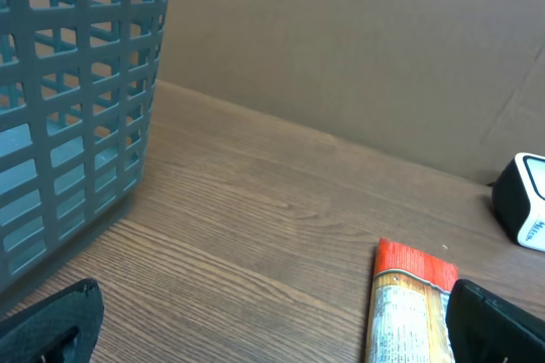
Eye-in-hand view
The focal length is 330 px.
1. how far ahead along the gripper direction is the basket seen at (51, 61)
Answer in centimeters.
11.2 centimeters forward.
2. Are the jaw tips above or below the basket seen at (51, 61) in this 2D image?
The jaw tips appear below the basket seen at (51, 61) in the 2D image.
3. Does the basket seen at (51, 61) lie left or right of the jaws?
Pretty sure it's left.
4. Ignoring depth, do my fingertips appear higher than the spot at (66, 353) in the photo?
Yes.
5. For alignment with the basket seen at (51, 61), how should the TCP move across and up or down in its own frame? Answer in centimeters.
You'd move 11.5 centimeters left and 5.4 centimeters up.
